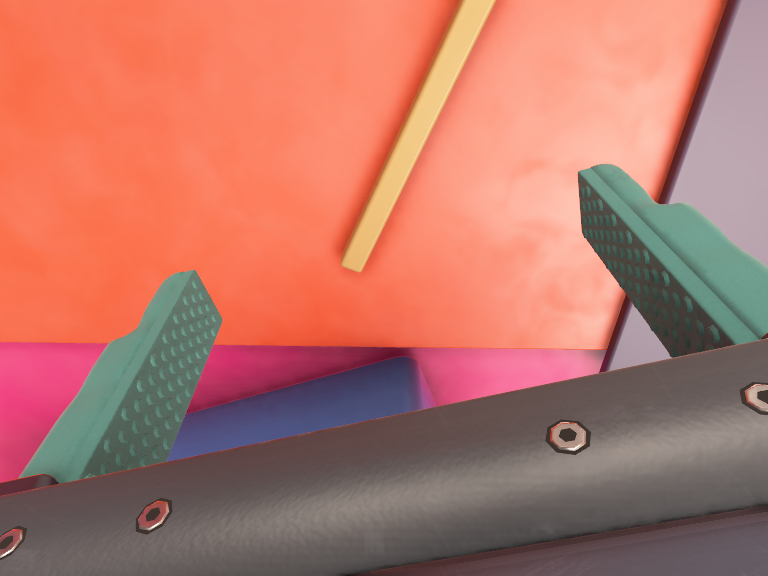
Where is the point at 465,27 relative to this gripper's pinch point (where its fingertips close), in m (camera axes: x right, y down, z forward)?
(0.031, -0.091, 0.051)

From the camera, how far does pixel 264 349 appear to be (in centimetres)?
32.1

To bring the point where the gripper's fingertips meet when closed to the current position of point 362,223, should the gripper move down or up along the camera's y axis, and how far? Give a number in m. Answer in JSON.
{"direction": "up", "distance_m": 0.020}

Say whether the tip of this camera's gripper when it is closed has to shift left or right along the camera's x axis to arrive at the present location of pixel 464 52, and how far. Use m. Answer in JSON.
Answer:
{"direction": "right", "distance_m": 0.032}

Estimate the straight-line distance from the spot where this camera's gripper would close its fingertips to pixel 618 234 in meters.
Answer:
0.063

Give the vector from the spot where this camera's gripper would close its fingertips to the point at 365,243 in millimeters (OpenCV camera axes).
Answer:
(-10, -11, 103)

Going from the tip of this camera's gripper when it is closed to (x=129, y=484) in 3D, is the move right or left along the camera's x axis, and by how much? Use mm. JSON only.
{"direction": "left", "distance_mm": 35}

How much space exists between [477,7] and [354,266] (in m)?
0.126

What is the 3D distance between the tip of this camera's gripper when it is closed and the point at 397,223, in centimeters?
11.0

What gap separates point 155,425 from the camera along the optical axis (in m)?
0.118

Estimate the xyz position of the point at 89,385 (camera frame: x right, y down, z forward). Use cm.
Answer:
(-6.6, 2.2, 11.7)

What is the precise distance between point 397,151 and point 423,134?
0.013 meters

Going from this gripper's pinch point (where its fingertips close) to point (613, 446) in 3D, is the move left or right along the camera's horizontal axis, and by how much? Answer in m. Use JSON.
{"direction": "right", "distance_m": 0.024}

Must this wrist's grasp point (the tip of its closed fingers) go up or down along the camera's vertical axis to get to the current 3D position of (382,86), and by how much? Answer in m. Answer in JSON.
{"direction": "up", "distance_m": 0.076}

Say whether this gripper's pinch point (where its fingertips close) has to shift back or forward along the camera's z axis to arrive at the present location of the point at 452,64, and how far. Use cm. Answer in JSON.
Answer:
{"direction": "forward", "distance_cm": 5.8}

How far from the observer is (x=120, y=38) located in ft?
0.698

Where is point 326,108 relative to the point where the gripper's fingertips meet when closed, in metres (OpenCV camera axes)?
(-0.026, -0.068, 0.077)

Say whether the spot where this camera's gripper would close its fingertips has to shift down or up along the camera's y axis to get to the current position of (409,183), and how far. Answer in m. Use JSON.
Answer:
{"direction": "up", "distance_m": 0.039}

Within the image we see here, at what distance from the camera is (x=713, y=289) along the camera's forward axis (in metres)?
0.088
